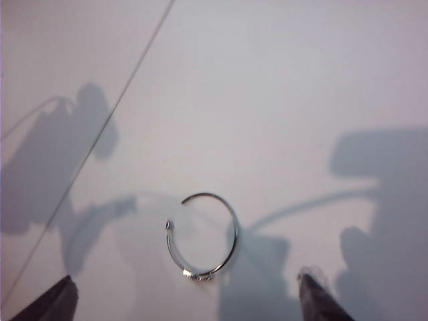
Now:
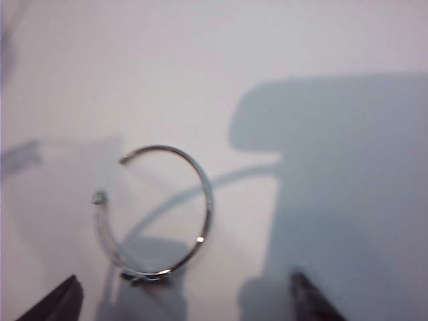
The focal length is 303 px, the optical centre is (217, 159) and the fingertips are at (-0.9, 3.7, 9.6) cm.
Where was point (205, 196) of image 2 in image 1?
[234, 225]
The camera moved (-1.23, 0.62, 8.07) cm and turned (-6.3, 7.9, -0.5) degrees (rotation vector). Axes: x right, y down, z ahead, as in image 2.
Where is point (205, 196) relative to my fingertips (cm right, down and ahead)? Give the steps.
Same point in image 1: (234, 225)
Lens distortion: small
Without the rotation = (234, 225) rotated by (6.3, -7.9, 0.5) degrees = (192, 191)
Parallax in x = 192 - 205 = -13 px
Pixels from centre = 192 - 217 = -25 px
Depth = (focal length * move right - pixels from centre * move ahead) / parallax = (303 * (-1.23) - (-25) * 8.07) / (-13) = (-372.69 - (-201.75)) / (-13) = -170.94 / (-13) = 13.1 cm
Right of the camera = (x - centre x) * depth / focal length = (205 - 217) * 13.1 / 303 = -0.5 cm
Down from the camera = (y - centre y) * depth / focal length = (196 - 159) * 13.1 / 303 = 1.6 cm
From the fingertips = (right, down, depth) - fingertips = (-0.5, 1.6, 13.1) - (-0.9, 3.7, 9.6) = (0.4, -2.1, 3.5) cm
If I closed now, would that point be between the fingertips? no
